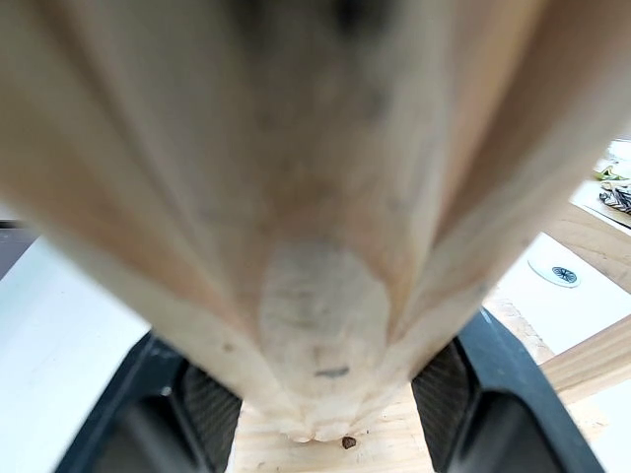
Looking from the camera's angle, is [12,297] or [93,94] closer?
[93,94]

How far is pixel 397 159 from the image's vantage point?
1.51 inches

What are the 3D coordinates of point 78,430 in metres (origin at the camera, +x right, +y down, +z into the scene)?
(-0.042, 0.032, 0.052)

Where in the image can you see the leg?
[315, 247]

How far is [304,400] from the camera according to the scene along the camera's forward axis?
2.76 inches

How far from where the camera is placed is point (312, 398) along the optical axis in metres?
0.070

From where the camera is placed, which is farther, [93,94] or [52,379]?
[52,379]

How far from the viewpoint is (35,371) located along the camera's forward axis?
0.192 meters

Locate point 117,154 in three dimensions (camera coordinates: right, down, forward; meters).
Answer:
(-0.024, -0.011, 0.036)

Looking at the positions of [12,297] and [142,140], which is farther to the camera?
[12,297]

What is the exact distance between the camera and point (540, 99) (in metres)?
0.036

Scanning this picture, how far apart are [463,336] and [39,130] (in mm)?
74

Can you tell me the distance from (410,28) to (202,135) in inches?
0.99

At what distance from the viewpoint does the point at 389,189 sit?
0.040 m

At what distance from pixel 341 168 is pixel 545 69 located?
0.026m

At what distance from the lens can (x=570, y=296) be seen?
0.295 m

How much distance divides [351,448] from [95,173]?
0.388 feet

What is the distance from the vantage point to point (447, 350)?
62mm
